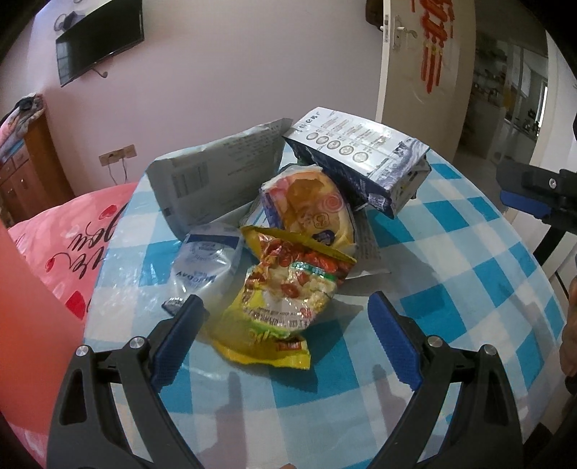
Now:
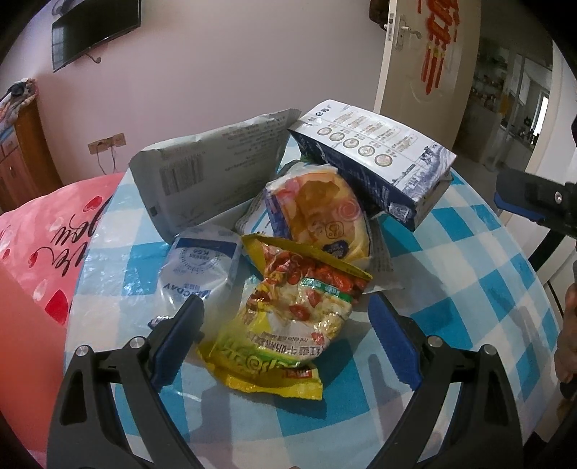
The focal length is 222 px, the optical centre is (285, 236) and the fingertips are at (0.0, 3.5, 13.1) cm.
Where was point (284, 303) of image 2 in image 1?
[276, 282]
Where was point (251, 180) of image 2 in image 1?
[252, 183]
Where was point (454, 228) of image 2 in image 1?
[449, 219]
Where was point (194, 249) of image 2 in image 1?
[203, 243]
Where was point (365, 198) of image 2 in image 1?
[350, 193]
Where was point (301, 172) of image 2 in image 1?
[290, 173]
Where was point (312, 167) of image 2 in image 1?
[300, 167]
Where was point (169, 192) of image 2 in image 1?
[180, 195]
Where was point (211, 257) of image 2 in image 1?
[217, 248]
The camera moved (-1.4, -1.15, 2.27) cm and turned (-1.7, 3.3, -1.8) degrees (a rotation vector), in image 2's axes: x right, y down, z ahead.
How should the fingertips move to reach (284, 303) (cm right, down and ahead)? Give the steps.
In image 1: (276, 282)
Lens distortion: small
Corrected for the turn = (276, 282) rotated by (1.7, -3.3, 1.8) degrees = (262, 275)
Shift in y = 275 − 303 = -28 px
Pixels from centre = 275 − 236 = 39 px
Depth = (focal length × move down − pixels from centre × move ahead) / shift = (222 × (-1.15) − 39 × 2.27) / (-28) = (-255.3 − 88.53) / (-28) = -343.83 / (-28) = 12.3 cm
Right of the camera = (x − centre x) × depth / focal length = (284 − 285) × 12.3 / 222 = -0.1 cm
Down from the camera = (y − centre y) × depth / focal length = (303 − 236) × 12.3 / 222 = 3.7 cm
From the fingertips = (right, down, depth) − fingertips = (-0.1, 3.7, 12.3) − (0.0, 3.5, 13.1) = (-0.1, 0.2, -0.8) cm
Is that point where the fingertips would close? yes
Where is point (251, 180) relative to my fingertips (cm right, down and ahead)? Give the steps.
In image 1: (252, 183)
Lens distortion: too large to triangulate
Depth by eye ≈ 18.8 cm
Right of the camera = (x − centre x) × depth / focal length = (251 − 285) × 18.8 / 222 = -2.9 cm
Down from the camera = (y − centre y) × depth / focal length = (180 − 236) × 18.8 / 222 = -4.7 cm
From the fingertips = (right, down, depth) − fingertips = (-2.9, -4.7, 18.8) − (0.0, 3.5, 13.1) = (-2.9, -8.2, 5.7) cm
Is that point where the fingertips would close? no
